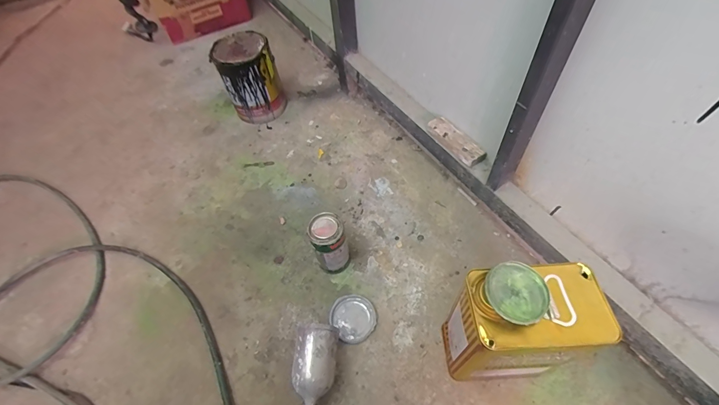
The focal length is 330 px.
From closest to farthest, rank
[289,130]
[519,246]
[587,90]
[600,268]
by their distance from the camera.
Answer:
[587,90] < [600,268] < [519,246] < [289,130]

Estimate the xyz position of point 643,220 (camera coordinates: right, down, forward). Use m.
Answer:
(0.416, 0.026, 0.490)

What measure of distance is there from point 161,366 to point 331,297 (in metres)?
0.355

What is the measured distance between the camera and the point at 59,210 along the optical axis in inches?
37.30

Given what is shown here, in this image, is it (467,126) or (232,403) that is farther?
(467,126)

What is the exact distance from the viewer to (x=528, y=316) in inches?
16.48

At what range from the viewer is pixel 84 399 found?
64.0 centimetres

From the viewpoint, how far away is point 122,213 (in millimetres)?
919

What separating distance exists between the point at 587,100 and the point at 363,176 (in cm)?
53.9

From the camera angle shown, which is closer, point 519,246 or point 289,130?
point 519,246

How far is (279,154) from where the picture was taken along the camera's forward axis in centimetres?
98.7

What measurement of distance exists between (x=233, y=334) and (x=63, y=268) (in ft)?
1.572

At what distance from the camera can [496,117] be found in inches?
25.33

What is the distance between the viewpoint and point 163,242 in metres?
0.830

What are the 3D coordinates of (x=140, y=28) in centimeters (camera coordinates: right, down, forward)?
(-87.6, -69.7, 133.6)

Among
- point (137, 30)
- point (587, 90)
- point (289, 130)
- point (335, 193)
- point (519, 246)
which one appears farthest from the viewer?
point (137, 30)

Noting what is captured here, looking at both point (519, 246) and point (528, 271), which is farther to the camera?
point (519, 246)

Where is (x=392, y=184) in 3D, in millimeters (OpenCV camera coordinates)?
(88, -47, 879)

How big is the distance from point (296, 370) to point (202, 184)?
2.030 ft

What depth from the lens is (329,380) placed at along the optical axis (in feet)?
1.873

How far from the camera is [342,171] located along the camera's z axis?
3.028 ft

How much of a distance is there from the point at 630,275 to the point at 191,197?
100.3 centimetres

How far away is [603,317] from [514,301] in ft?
0.341
